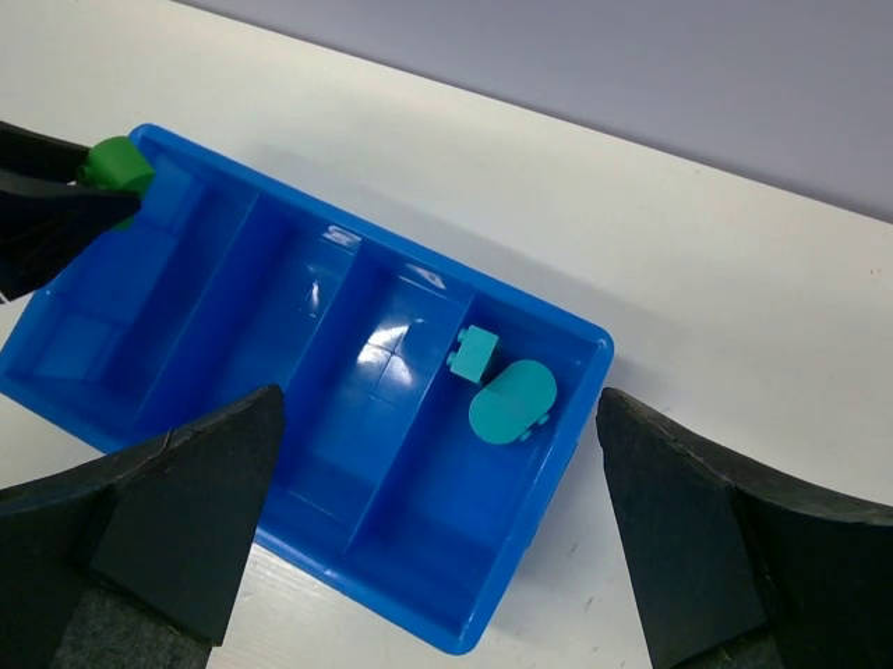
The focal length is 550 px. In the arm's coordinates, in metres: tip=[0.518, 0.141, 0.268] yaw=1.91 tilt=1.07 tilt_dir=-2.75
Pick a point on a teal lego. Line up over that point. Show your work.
Teal lego: at (516, 400)
Going straight down, the gripper lands at: (484, 421)
Error right in the picture ≈ 0.020 m
Error up in the picture ≈ 0.013 m
Picture right, in the arm's axes = (cos(yaw), sin(yaw)) = (cos(1.91), sin(1.91)) = (-0.333, 0.943)
Picture up, in the arm's axes = (-sin(yaw), cos(yaw)) = (-0.943, -0.333)
Move = error right × picture right + error up × picture up = 0.020 × (-0.333, 0.943) + 0.013 × (-0.943, -0.333) = (-0.019, 0.015) m
New position = tip + move = (0.518, 0.141) + (-0.019, 0.015) = (0.499, 0.156) m
Length of the move = √((-0.019)² + 0.015²) = 0.024 m
Already lined up (within 0.02 m)? 0.024 ≥ 0.02, so no
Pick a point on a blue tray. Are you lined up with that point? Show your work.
Blue tray: at (243, 285)
Going straight down, the gripper lands at: (484, 421)
Error right in the picture ≈ -0.176 m
Error up in the picture ≈ 0.099 m
Picture right, in the arm's axes = (cos(yaw), sin(yaw)) = (cos(1.91), sin(1.91)) = (-0.333, 0.943)
Picture up, in the arm's axes = (-sin(yaw), cos(yaw)) = (-0.943, -0.333)
Move = error right × picture right + error up × picture up = -0.176 × (-0.333, 0.943) + 0.099 × (-0.943, -0.333) = (-0.035, -0.199) m
New position = tip + move = (0.518, 0.141) + (-0.035, -0.199) = (0.483, -0.058) m
Length of the move = √((-0.035)² + (-0.199)²) = 0.202 m
Lined up (within 0.02 m)? 0.202 ≥ 0.02, so no
